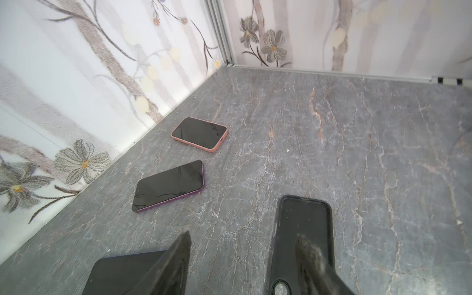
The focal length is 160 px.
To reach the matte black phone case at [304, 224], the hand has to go right.
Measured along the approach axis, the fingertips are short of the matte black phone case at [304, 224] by 4.2in.
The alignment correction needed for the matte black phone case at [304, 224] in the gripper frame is 3.7in to the right and 4.7in down.
